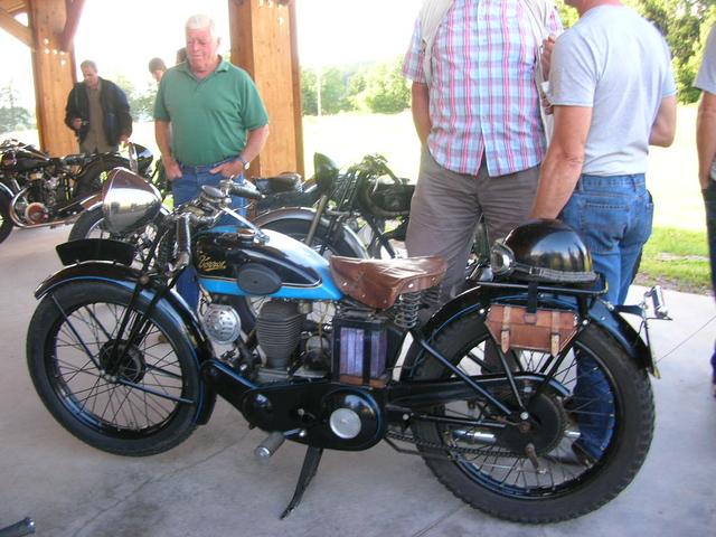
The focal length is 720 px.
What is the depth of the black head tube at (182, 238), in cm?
228.5
